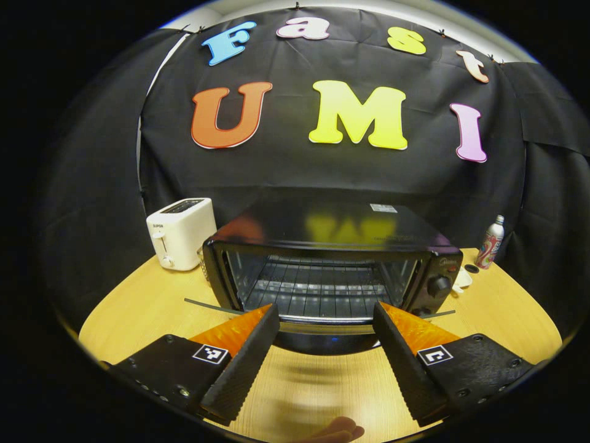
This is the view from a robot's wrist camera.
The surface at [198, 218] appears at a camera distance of 47.4cm.
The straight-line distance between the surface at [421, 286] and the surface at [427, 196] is 51.6cm.
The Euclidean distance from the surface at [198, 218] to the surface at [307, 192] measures 34.4cm.
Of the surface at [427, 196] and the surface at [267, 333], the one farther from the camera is the surface at [427, 196].
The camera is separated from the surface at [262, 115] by 56.0cm.
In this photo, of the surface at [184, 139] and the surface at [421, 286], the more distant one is the surface at [184, 139].
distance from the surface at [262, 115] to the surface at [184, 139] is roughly 30.4cm
